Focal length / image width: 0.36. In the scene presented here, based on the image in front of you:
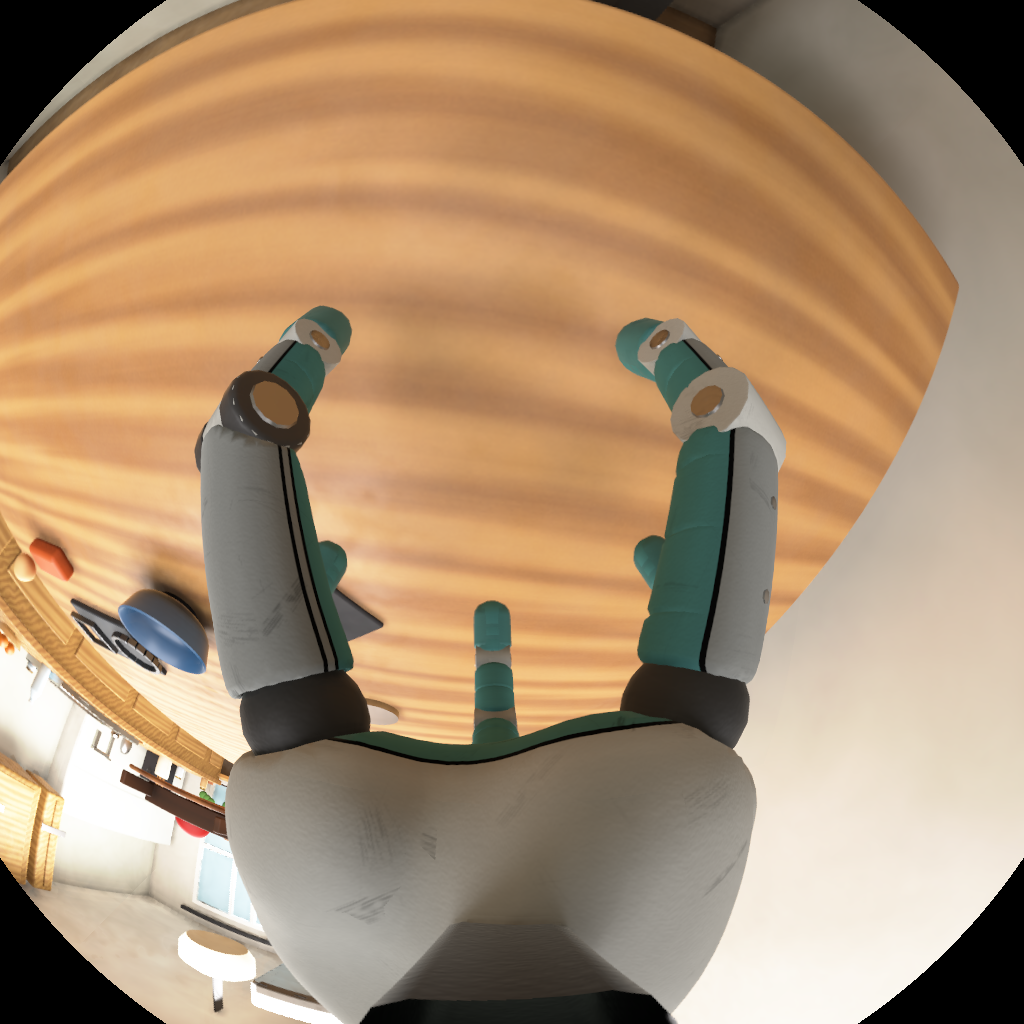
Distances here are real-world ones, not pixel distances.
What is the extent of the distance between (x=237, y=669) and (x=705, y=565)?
6.2 cm

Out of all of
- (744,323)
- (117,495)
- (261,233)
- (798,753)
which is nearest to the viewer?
(261,233)

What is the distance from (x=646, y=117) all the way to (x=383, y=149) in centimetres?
10.9

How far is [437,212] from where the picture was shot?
0.371 ft

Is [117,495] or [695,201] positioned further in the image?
[117,495]

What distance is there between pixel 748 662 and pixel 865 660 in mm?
509

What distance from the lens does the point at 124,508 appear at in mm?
185

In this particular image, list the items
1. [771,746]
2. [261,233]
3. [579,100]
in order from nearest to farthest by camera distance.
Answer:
[579,100]
[261,233]
[771,746]

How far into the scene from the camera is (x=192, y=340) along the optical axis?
128 millimetres

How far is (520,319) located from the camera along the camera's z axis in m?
0.145

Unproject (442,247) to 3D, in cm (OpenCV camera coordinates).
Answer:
(-2.8, -10.7, 12.3)

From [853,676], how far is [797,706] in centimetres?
10.9

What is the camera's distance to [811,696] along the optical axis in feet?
1.177

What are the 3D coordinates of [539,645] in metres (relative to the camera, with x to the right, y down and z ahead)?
(0.023, 0.112, 0.297)

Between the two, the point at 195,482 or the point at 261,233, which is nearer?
the point at 261,233

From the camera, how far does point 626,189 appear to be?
4.24 inches

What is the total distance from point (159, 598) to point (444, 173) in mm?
374

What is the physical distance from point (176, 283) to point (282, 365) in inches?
6.18

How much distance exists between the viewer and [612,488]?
20.2cm

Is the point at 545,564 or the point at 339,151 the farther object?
the point at 545,564

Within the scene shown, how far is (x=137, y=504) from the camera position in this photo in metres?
0.185

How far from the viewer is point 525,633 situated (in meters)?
0.284

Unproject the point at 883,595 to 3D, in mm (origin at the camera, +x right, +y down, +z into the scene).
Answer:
(452, 102, 283)
